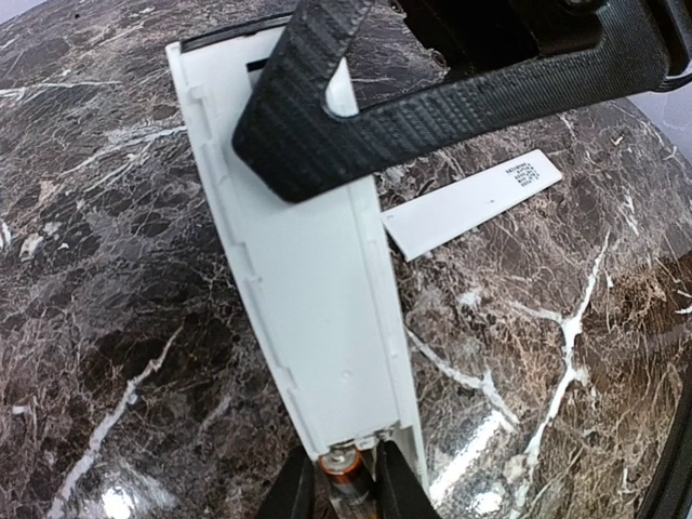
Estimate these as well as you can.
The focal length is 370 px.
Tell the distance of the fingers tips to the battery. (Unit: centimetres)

1.4

